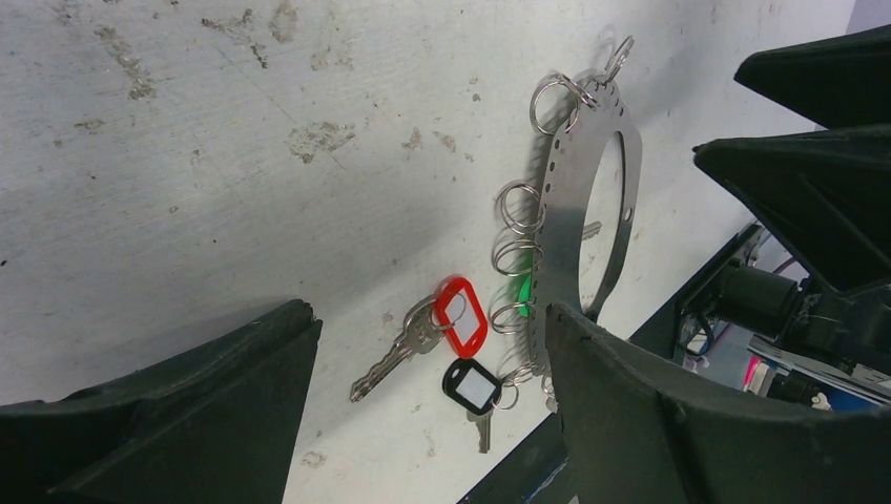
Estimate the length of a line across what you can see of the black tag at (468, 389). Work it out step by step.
Actual size ≈ 2.2 cm
Edge pixels: (459, 403), (484, 368)
Size in the image = √((484 − 459)² + (403 − 368)²) = 43 px
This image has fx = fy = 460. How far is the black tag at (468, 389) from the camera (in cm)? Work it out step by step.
Distance = focal length × actual size ÷ size in the image = 460 × 2.2 ÷ 43 = 23.5 cm
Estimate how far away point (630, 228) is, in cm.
29.8
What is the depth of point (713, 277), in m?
0.44
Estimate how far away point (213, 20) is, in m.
0.11
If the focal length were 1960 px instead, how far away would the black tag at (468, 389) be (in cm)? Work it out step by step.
Distance = focal length × actual size ÷ size in the image = 1960 × 2.2 ÷ 43 = 100.3 cm
